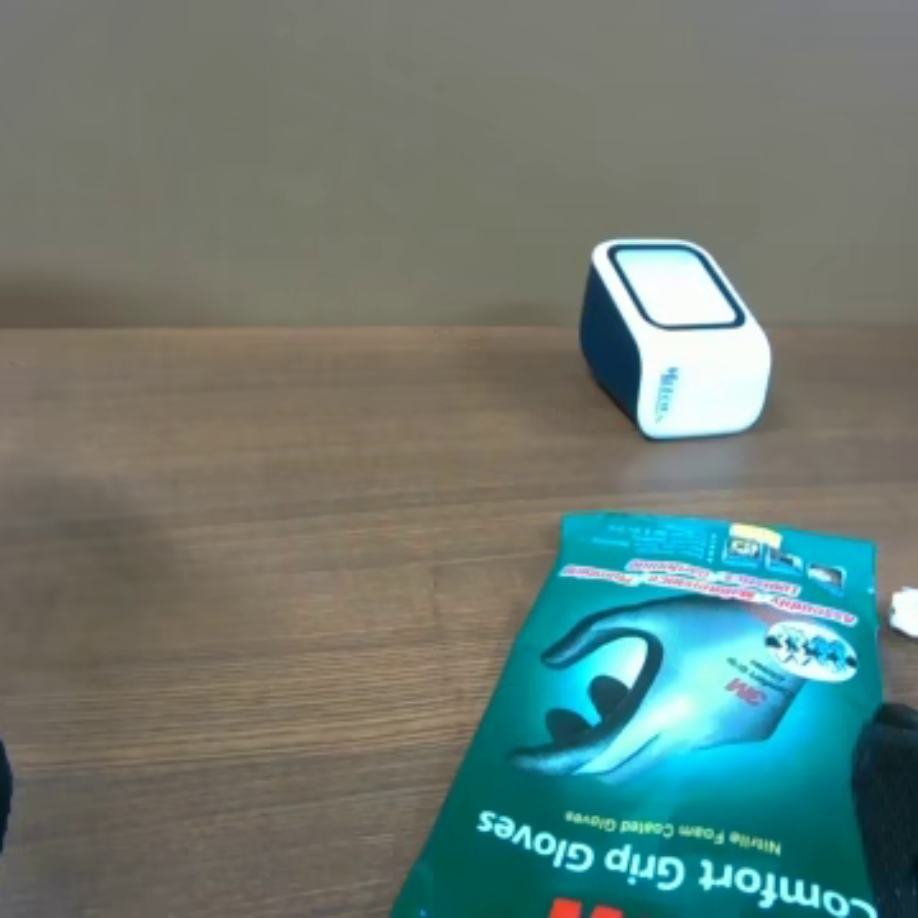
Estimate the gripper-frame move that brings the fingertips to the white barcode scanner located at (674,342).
Right 0.138 m, down 0.079 m and forward 0.396 m.
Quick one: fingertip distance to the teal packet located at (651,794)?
0.199 m.
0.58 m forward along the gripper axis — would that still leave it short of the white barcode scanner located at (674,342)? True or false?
False.
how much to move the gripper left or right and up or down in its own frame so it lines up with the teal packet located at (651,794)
Right 0.069 m and down 0.141 m.
